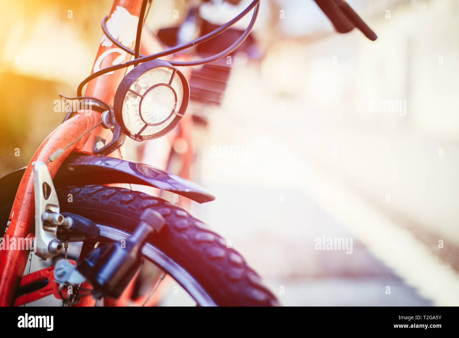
For the headlight lens, the width is 8.3 cm.
Seen from the camera, the front wheel lies at a depth of 32.4 cm.
The camera depth at the headlight lens is 37.1 cm.
